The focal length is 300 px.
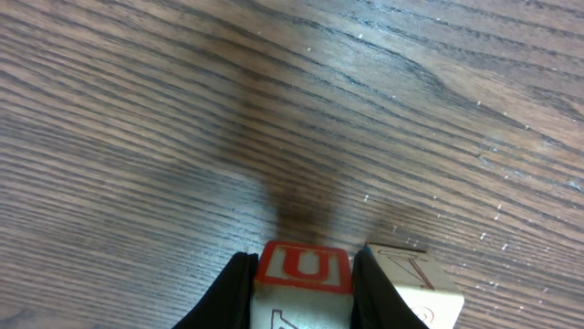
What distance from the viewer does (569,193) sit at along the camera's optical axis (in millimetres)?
131

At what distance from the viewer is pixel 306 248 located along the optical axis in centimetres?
9.2

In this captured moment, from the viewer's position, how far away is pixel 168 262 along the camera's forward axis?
0.438 feet

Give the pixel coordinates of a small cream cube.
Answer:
(303,275)

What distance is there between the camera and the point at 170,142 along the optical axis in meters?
0.118

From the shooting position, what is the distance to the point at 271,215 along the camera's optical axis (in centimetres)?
12.9

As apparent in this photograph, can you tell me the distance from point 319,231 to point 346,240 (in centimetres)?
1.3

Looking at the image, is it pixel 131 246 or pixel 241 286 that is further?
pixel 131 246

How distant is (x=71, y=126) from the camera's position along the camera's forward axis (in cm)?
11.5

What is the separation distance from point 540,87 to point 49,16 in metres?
0.188

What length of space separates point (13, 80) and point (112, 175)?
4.8cm

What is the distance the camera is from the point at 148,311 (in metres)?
0.140

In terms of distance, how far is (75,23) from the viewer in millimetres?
106

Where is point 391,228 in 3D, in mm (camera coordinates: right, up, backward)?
(44, -28, -133)

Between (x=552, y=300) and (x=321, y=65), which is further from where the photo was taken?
(x=552, y=300)

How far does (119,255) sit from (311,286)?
0.100m

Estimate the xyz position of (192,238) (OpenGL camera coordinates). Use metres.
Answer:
(-0.045, -0.032, -0.130)
